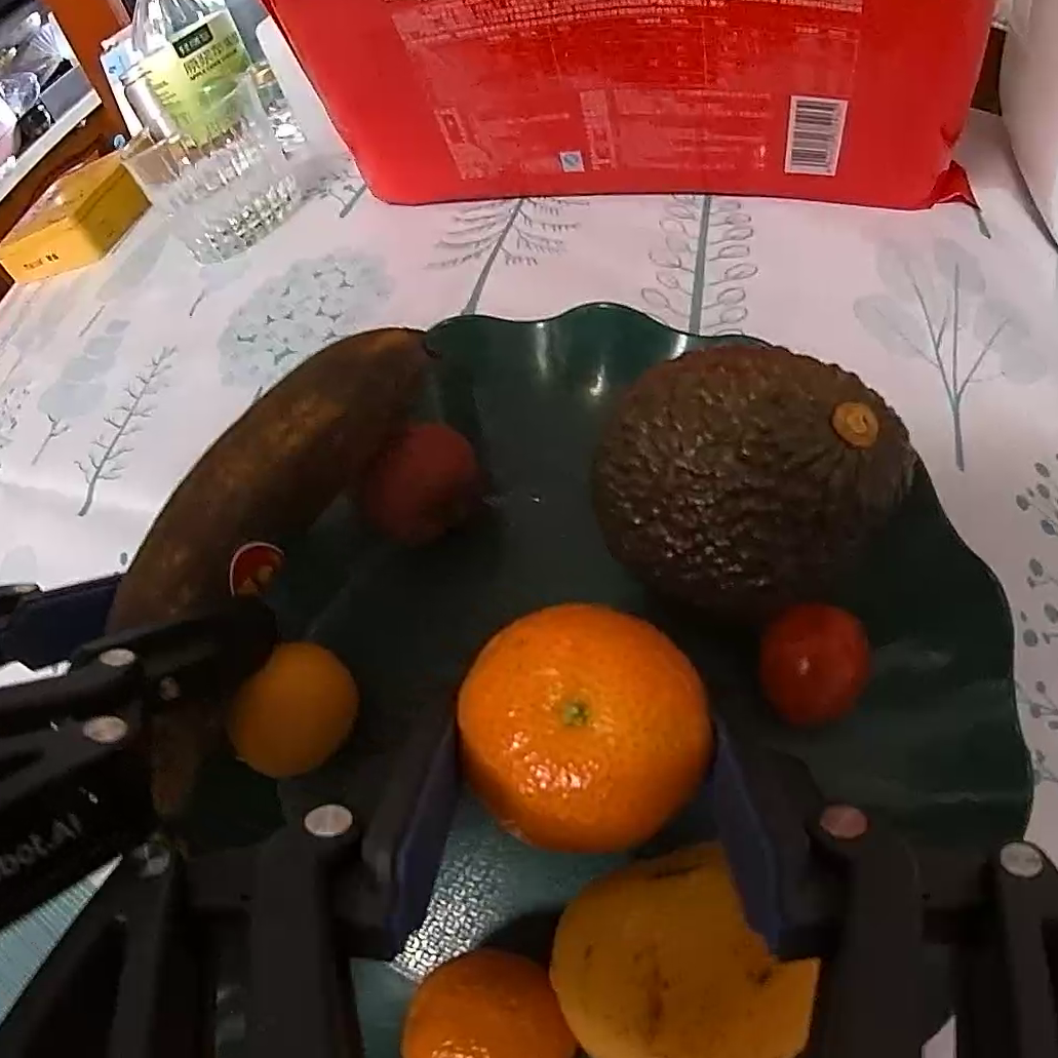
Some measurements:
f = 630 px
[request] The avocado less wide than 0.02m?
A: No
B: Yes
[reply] A
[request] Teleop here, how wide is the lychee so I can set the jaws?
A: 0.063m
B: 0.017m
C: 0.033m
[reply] C
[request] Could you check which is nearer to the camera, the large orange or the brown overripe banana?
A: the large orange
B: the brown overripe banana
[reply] A
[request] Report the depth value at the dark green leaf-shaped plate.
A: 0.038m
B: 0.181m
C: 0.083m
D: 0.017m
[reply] B
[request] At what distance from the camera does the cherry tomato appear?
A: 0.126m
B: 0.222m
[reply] A
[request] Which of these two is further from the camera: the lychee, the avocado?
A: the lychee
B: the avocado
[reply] A
